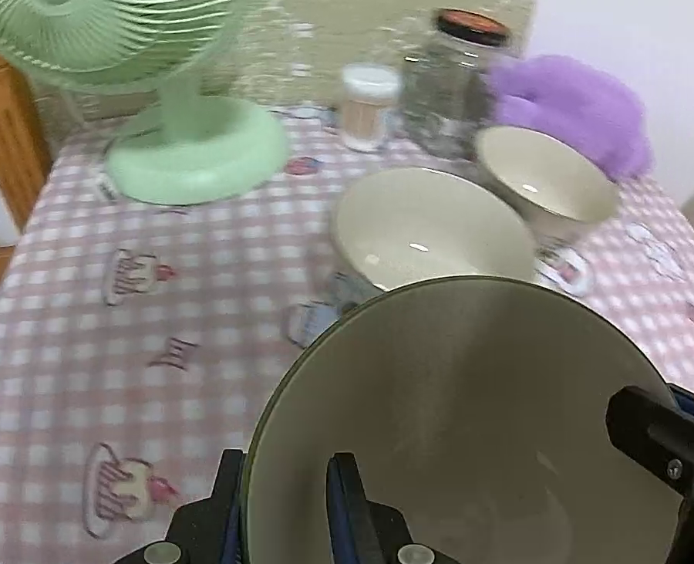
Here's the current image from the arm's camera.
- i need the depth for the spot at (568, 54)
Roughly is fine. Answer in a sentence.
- The spot at (568, 54) lies at roughly 49 cm from the camera.
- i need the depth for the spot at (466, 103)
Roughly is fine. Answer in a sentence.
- The spot at (466, 103) lies at roughly 42 cm from the camera.
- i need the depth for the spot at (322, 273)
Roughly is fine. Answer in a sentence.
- The spot at (322, 273) lies at roughly 33 cm from the camera.
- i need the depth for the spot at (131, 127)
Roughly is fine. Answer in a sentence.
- The spot at (131, 127) lies at roughly 41 cm from the camera.
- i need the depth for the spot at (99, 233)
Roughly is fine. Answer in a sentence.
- The spot at (99, 233) lies at roughly 34 cm from the camera.
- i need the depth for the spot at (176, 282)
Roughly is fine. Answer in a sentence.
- The spot at (176, 282) lies at roughly 32 cm from the camera.
